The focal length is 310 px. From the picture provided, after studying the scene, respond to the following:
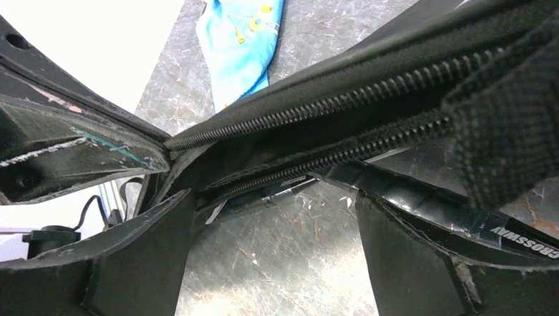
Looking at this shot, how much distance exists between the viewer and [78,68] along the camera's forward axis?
0.625 meters

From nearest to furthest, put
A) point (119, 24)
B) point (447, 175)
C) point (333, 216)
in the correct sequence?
point (447, 175), point (333, 216), point (119, 24)

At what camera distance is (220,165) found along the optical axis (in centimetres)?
14.5

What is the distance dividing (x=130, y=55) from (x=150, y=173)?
61.6 centimetres

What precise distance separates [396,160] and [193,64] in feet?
1.266

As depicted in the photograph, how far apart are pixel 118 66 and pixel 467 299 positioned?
0.745 m

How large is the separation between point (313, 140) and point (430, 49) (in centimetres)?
5.2

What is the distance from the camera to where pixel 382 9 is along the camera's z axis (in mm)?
281

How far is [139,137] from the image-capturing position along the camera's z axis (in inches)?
5.46

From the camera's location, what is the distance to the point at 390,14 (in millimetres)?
275

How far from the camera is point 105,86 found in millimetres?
670

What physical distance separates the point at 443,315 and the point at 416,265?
0.60 inches

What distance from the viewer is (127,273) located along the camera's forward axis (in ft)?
0.267

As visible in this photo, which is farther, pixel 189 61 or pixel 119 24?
pixel 119 24

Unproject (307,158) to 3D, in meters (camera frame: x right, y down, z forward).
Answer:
(0.011, 0.000, 0.124)

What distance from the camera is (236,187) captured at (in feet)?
0.478

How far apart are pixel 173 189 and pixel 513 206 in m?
0.200

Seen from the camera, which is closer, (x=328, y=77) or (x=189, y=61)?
(x=328, y=77)

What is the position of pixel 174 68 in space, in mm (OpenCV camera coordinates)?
(-188, -161, 557)

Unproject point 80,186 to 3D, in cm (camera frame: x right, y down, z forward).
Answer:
(-9.7, 1.4, 15.1)

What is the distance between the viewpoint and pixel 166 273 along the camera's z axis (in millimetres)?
110

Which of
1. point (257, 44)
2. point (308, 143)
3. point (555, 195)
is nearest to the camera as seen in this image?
point (308, 143)

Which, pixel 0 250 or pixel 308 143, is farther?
pixel 0 250
